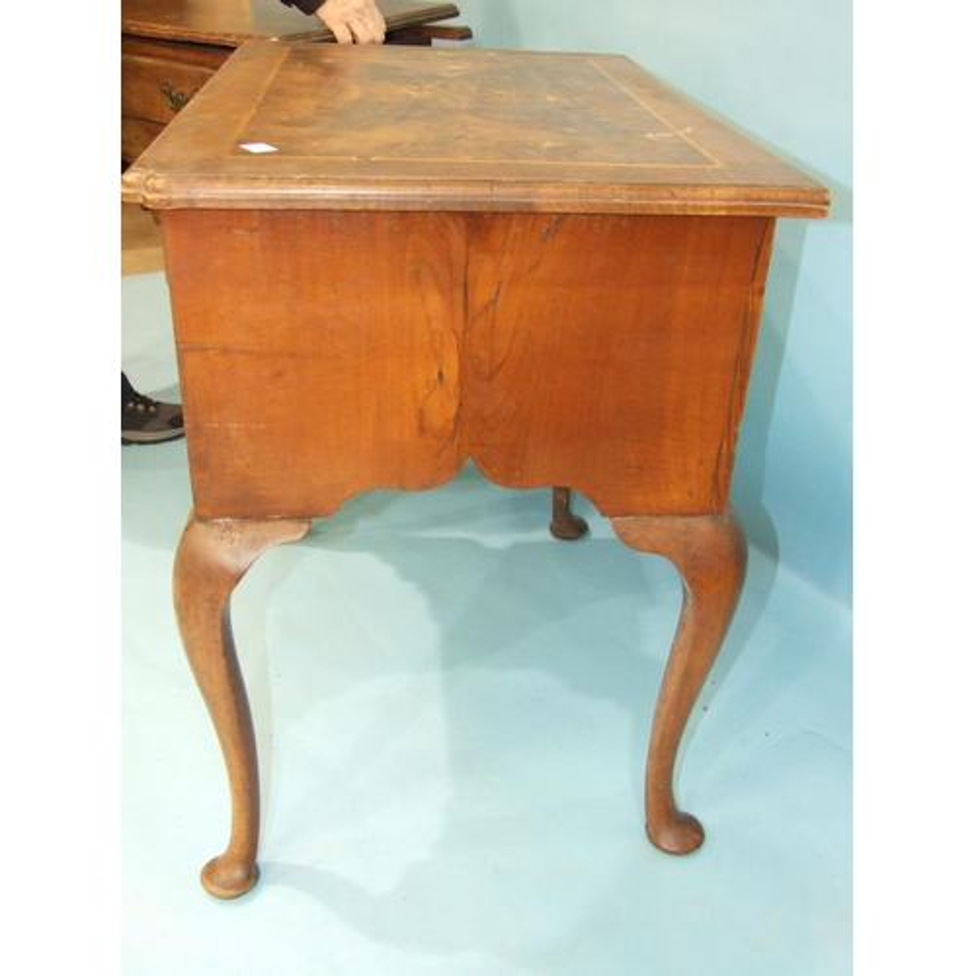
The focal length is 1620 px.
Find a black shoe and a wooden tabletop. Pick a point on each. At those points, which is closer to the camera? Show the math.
Black shoe: at (151, 420), depth ≈ 227.9 cm
Wooden tabletop: at (457, 137), depth ≈ 129.7 cm
Comparison: 129.7 < 227.9
Answer: wooden tabletop
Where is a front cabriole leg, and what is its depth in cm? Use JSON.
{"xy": [221, 670], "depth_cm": 134.4}
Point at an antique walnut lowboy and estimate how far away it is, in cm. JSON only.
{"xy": [457, 325], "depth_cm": 122.1}
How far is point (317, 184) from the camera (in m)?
1.150
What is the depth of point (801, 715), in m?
1.690
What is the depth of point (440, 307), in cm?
121.2
